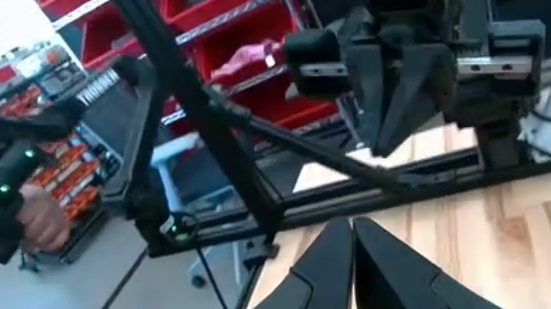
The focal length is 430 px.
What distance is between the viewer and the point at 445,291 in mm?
64

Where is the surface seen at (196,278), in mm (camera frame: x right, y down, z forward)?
(-399, 632, 2184)

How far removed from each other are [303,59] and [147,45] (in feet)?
0.893

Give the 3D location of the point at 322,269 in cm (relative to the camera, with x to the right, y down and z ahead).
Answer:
(0.8, 2.0, 7.3)

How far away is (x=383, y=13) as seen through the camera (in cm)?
30.7

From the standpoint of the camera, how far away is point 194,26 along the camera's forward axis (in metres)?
2.321

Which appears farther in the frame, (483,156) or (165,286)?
(165,286)

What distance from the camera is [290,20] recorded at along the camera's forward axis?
221.3 cm

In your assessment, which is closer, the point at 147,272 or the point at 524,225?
the point at 524,225

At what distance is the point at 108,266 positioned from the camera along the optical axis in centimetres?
278.3

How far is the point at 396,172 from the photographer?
0.651 meters

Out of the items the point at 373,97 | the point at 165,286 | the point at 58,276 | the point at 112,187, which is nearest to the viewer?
the point at 373,97

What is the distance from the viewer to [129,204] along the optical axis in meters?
0.701

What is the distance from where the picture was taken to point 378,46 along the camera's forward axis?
30.3cm

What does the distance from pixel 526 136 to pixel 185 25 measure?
2067 millimetres

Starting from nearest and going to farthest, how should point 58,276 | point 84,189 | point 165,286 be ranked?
point 165,286, point 58,276, point 84,189

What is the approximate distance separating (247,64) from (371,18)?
1.983m

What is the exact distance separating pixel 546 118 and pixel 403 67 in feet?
1.276

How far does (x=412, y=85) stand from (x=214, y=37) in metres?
2.212

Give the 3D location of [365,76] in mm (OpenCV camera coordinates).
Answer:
(64, -55, 299)

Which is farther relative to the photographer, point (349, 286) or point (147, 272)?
point (147, 272)

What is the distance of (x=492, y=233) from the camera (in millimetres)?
487

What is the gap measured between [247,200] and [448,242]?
30.2cm
